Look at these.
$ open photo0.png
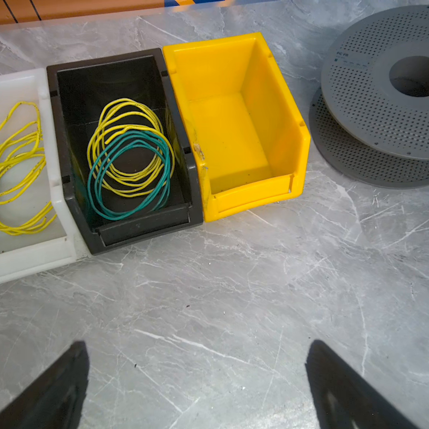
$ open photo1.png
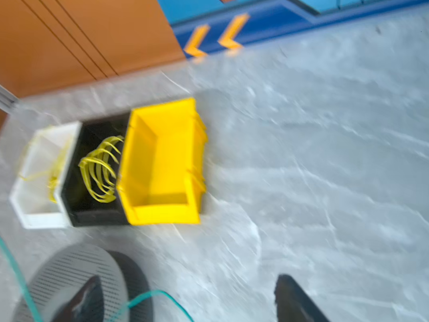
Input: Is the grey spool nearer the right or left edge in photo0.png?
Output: Right
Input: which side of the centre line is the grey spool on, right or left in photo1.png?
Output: Left
